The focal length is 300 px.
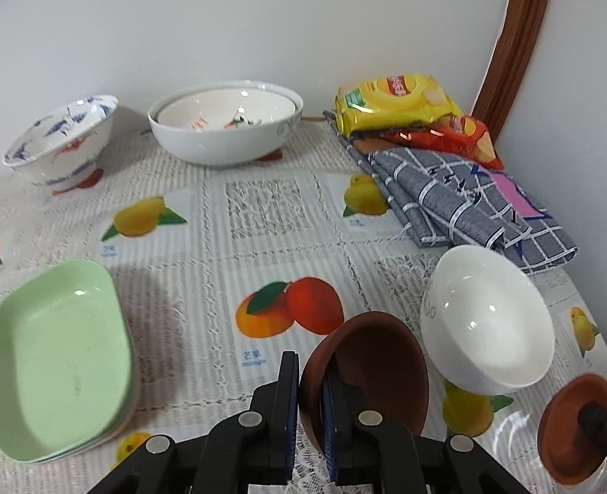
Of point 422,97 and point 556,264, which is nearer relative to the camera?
point 556,264

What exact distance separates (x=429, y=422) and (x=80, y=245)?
34.5 cm

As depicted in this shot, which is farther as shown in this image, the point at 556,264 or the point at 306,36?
the point at 306,36

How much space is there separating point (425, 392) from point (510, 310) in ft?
0.525

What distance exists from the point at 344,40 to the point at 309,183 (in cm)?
28.1

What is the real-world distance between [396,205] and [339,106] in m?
0.194

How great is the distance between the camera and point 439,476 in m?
0.053

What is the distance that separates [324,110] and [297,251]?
32.9cm

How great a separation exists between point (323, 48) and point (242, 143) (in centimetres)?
25.4

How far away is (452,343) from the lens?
0.157 metres

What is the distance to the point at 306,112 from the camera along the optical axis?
1.576 feet

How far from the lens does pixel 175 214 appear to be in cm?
27.2

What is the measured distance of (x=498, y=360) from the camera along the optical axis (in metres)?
0.208

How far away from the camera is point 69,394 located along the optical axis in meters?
0.138

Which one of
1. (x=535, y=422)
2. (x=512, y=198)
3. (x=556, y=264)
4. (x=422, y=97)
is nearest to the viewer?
(x=535, y=422)

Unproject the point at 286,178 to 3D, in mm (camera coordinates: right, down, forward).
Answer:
(-19, -78, 332)

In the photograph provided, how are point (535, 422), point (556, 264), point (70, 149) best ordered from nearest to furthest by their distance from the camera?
point (535, 422)
point (70, 149)
point (556, 264)

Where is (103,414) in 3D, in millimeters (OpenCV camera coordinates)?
(-131, 102, 137)

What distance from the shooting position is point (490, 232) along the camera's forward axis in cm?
22.1

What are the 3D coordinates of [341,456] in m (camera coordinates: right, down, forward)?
(0.009, 0.051, 0.060)

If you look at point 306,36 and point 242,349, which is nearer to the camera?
point 242,349

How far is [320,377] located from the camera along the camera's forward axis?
0.094 meters

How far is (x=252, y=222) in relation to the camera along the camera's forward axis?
0.283m
